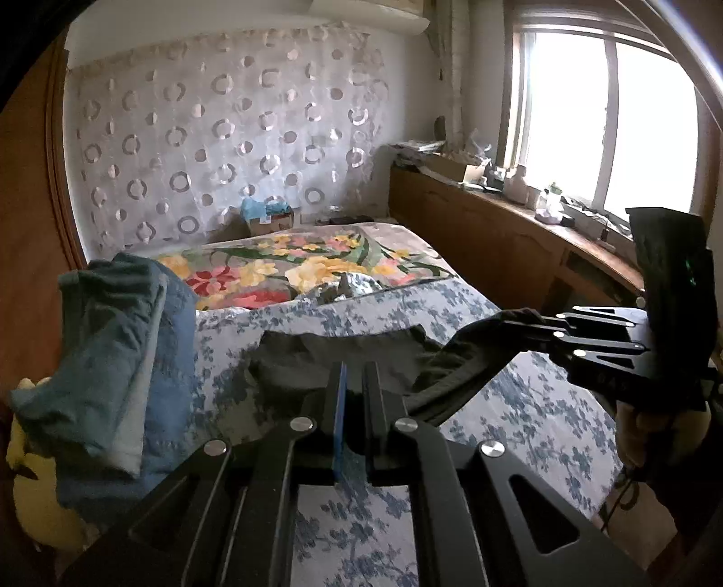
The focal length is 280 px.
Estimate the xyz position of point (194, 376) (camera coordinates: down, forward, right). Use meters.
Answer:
(0.086, 0.297, -0.195)

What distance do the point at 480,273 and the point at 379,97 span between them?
1.393 m

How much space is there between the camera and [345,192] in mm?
1897

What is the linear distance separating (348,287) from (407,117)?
173.8 centimetres

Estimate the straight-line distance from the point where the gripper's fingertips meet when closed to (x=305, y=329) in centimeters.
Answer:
25.9

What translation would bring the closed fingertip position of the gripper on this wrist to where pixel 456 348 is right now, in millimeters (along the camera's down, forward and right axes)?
(-7, 46, 68)

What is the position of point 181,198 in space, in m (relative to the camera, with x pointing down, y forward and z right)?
(-0.682, 1.446, -1.096)

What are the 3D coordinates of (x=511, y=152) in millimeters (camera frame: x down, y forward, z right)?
(-1019, 1439, 1042)

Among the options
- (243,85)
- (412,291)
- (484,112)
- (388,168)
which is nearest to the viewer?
(412,291)

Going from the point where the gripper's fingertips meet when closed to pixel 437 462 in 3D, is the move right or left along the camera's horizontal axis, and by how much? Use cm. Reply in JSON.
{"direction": "right", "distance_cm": 2.1}

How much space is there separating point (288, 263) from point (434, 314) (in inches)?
29.37

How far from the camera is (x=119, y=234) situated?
1.329 metres

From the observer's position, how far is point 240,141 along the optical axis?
1421 mm

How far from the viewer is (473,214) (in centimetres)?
141.6

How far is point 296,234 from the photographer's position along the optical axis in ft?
4.197

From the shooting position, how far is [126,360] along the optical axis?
0.568 ft

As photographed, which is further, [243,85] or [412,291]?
[243,85]

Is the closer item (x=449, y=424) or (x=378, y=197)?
(x=449, y=424)

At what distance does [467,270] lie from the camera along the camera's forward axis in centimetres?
156.3

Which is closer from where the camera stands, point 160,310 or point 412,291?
point 160,310

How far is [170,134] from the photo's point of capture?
116.8 centimetres

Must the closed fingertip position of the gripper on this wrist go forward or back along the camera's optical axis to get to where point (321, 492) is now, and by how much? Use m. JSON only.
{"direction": "forward", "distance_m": 0.077}

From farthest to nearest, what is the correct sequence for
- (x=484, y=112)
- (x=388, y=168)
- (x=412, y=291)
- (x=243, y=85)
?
1. (x=388, y=168)
2. (x=484, y=112)
3. (x=243, y=85)
4. (x=412, y=291)

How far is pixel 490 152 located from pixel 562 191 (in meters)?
0.600

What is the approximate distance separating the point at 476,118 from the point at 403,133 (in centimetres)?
57.7

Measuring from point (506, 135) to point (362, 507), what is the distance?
1989 mm

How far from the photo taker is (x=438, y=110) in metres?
1.740
